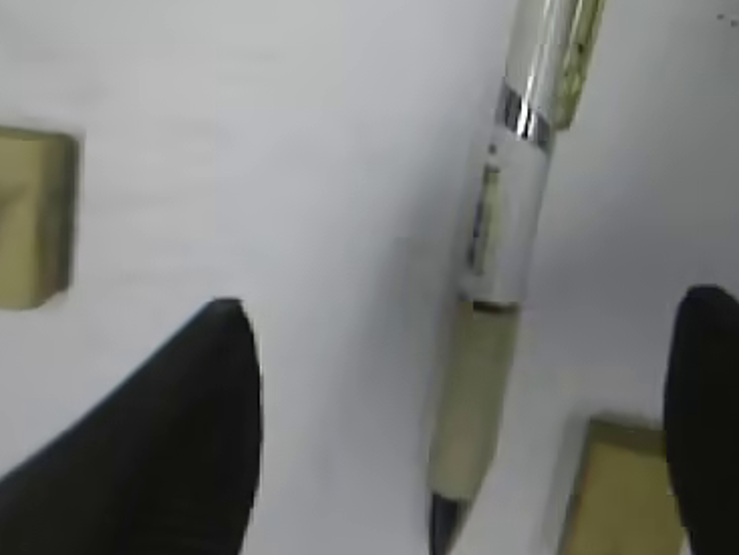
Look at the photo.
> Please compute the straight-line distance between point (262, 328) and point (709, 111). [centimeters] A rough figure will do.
9 cm
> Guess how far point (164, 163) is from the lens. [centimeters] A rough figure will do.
19 cm
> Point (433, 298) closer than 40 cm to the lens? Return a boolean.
true
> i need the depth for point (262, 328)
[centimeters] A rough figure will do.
20 cm
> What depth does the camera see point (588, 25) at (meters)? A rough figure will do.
0.18 m
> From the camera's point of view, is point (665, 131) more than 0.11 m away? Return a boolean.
true
